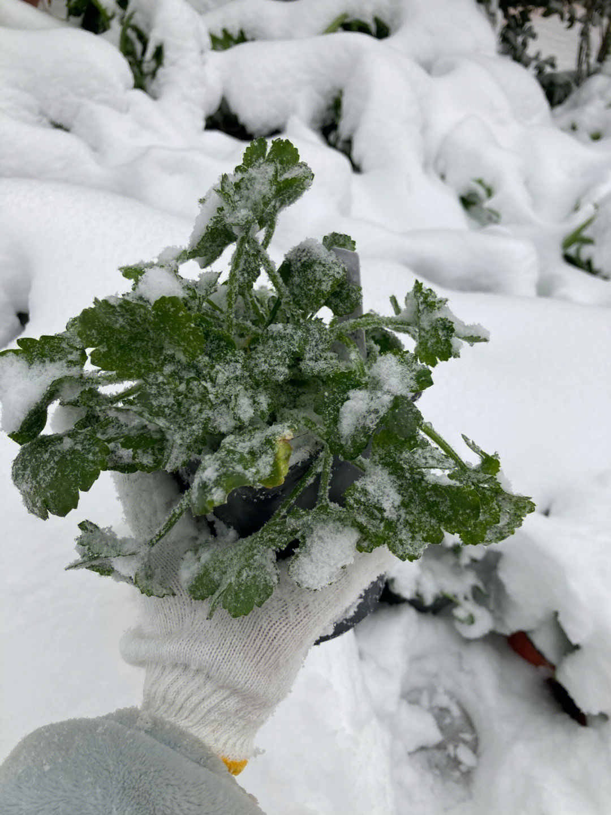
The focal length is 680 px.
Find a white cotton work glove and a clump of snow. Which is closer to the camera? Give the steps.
White cotton work glove: pixel (222, 646), depth ≈ 40.7 cm
Clump of snow: pixel (324, 554), depth ≈ 34.4 cm
Comparison: 34.4 < 40.7
Answer: clump of snow
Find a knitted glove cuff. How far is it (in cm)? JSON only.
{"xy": [206, 707], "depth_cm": 40.6}
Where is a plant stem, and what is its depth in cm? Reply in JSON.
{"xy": [373, 324], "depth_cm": 40.4}
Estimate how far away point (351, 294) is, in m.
0.415
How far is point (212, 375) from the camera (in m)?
0.343
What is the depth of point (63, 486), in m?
0.329
